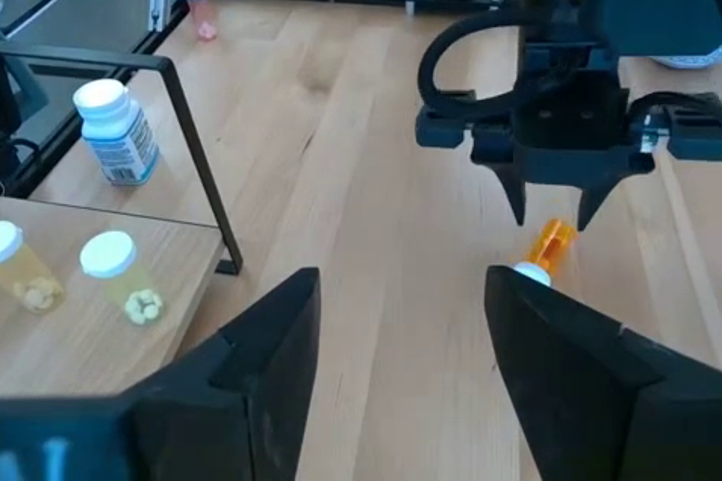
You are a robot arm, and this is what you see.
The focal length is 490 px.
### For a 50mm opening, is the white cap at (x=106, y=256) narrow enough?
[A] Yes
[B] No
[A]

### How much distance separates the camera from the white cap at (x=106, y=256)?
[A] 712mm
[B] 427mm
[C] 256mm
[C]

